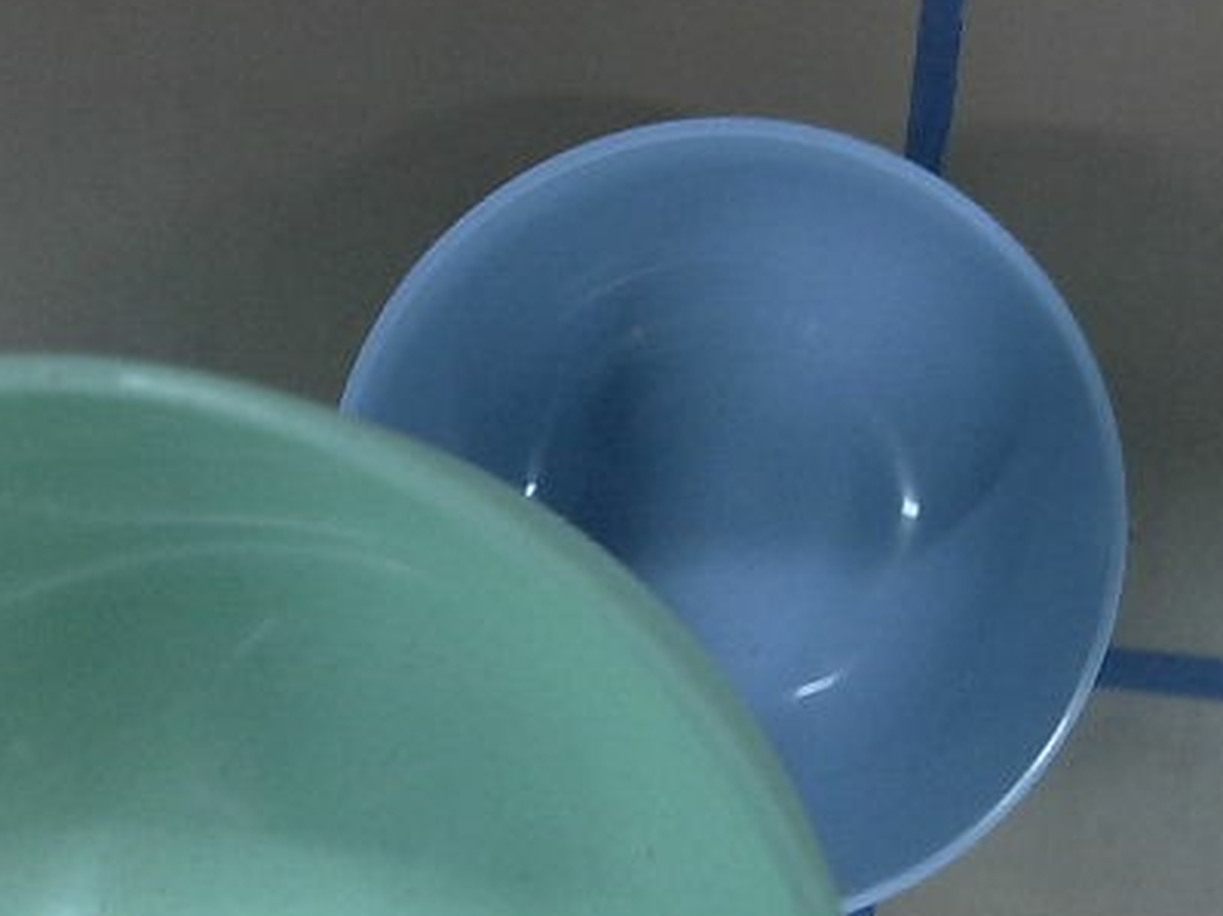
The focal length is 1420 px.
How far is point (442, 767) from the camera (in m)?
0.184
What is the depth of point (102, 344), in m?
0.334
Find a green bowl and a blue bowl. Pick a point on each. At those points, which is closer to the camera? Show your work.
Green bowl: pixel (262, 844), depth ~ 18.7 cm
Blue bowl: pixel (740, 344), depth ~ 31.8 cm
Comparison: 18.7 < 31.8
Answer: green bowl
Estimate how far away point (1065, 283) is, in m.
0.331
